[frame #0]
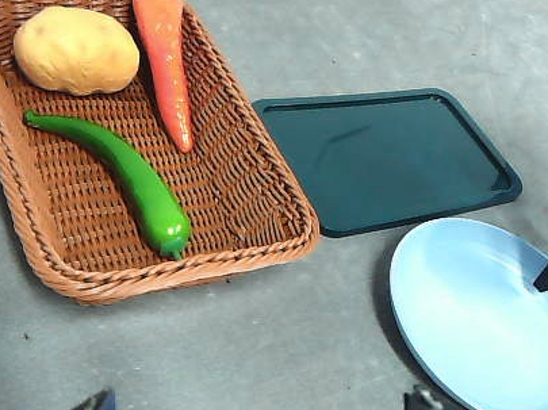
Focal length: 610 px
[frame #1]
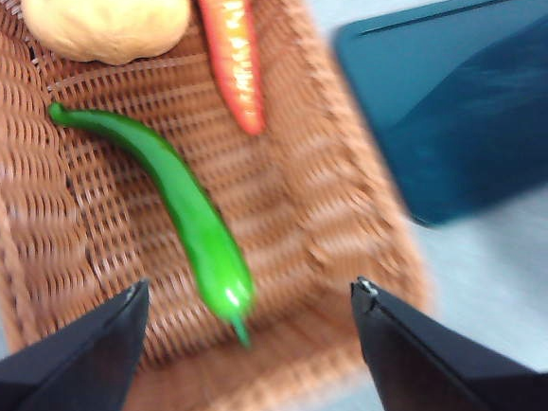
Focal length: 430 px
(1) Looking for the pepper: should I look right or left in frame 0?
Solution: left
